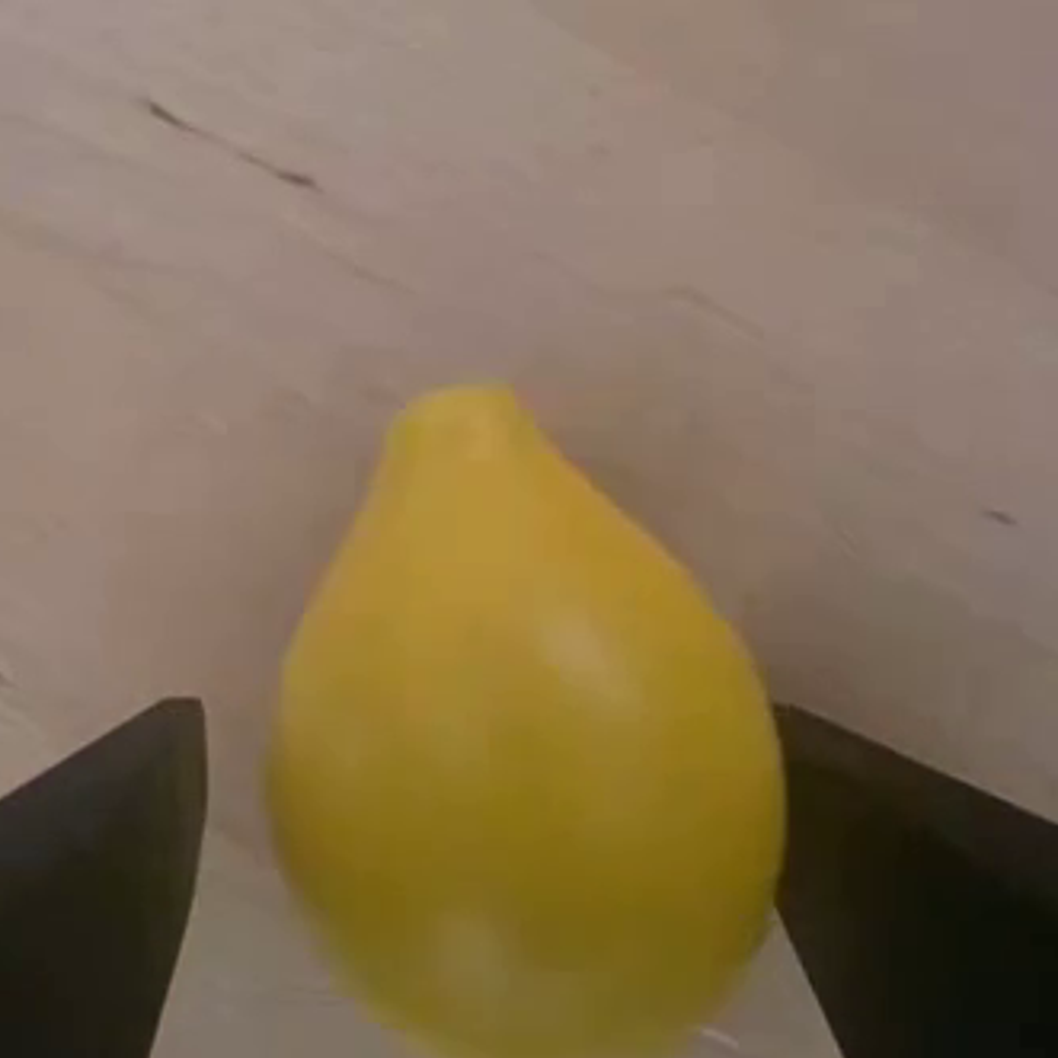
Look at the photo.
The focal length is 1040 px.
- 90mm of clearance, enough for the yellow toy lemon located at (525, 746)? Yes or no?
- Yes.
